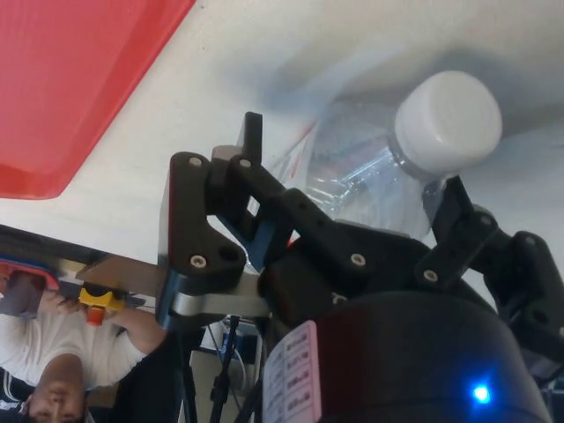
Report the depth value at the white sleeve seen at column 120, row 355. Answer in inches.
74.3 inches
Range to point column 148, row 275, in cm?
98.4 centimetres
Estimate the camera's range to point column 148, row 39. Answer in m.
0.203 metres
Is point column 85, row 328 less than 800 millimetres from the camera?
no
